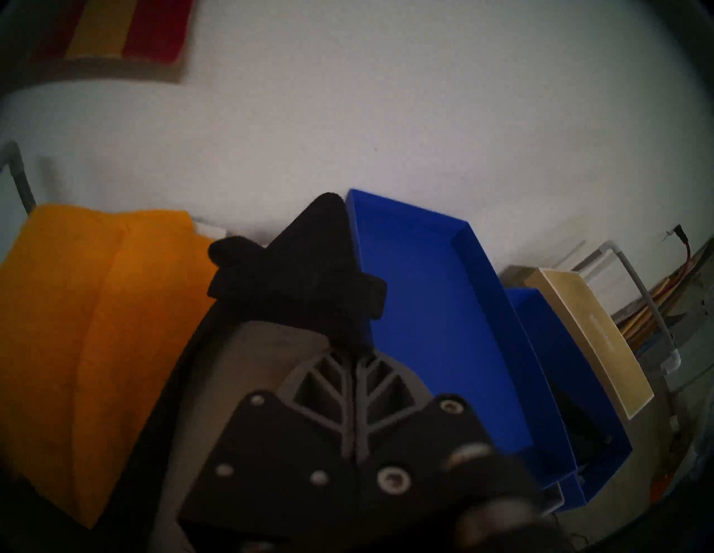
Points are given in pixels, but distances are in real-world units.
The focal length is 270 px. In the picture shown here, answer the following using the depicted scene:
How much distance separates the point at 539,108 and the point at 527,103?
19 mm

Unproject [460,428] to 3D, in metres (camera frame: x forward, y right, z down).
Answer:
(0.068, 0.028, 0.041)

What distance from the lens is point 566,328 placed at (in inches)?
15.29

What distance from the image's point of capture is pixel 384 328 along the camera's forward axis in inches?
9.05

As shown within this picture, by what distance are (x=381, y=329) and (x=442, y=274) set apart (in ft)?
0.401

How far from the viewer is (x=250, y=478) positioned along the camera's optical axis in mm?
52

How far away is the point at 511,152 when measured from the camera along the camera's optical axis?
0.299m

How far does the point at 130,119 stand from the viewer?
19.0 cm

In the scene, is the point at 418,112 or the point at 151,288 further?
the point at 418,112

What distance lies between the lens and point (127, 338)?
0.132 m

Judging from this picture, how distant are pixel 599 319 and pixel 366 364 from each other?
0.530 m

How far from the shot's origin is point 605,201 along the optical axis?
41.4 cm

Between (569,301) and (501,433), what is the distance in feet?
1.073

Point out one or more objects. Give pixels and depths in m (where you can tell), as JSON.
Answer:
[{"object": "black suede", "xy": [310, 269]}, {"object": "gold-tan box", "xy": [592, 340], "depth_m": 0.368}]

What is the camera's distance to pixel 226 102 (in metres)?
0.205

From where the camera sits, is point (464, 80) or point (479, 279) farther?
point (479, 279)

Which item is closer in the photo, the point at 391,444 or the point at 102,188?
the point at 391,444

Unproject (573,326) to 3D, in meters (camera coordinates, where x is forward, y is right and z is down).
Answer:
(0.385, 0.344, 0.082)
